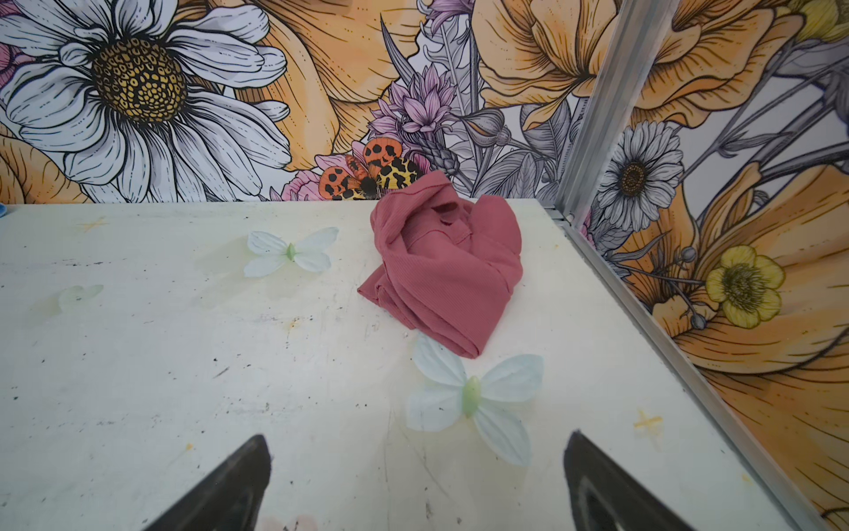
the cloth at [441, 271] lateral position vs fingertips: right: 21 millimeters
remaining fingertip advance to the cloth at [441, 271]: 135 millimeters
